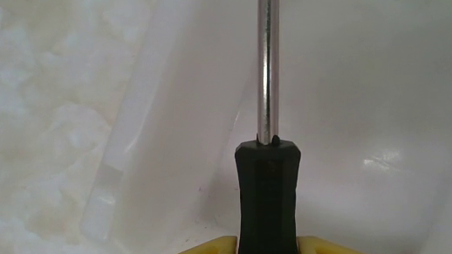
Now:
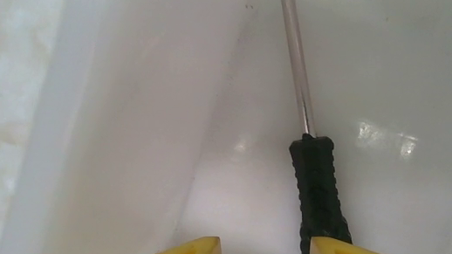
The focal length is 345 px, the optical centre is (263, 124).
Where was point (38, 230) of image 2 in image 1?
[95, 177]
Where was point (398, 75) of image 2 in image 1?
[406, 45]
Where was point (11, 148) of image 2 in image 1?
[76, 107]
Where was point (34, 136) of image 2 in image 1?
[96, 97]
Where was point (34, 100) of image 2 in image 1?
[98, 66]
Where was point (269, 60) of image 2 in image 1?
[298, 32]
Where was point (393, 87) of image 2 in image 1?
[402, 55]
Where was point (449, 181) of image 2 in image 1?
[450, 134]
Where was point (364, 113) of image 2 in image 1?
[377, 76]
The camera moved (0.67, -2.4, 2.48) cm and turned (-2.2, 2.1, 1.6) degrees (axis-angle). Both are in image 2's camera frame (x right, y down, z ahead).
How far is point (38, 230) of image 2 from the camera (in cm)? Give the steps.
Match in image 1: (95, 177)
Lens distortion: small
With the camera's turn undone = (95, 177) rotated by (2.2, -2.1, -1.6) degrees = (81, 169)
Parallax in y = 169 - 230 = -61 px
Pixels from centre = 169 - 124 = 45 px
Depth = (focal length × move down - pixels from centre × move ahead) / parallax = (345 × (-2.4) - 45 × 2.48) / (-61) = (-828 - 111.6) / (-61) = -939.6 / (-61) = 15.4 cm
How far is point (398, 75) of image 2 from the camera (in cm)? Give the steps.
Match in image 1: (406, 45)
Lens distortion: small
With the camera's turn undone = (406, 45) rotated by (2.2, -2.1, -1.6) degrees = (390, 28)
Parallax in y = 28 - 75 = -47 px
Pixels from centre = 28 - 124 = -96 px
Depth = (focal length × move down - pixels from centre × move ahead) / parallax = (345 × (-2.4) - (-96) × 2.48) / (-47) = (-828 - (-238.08)) / (-47) = -589.92 / (-47) = 12.6 cm
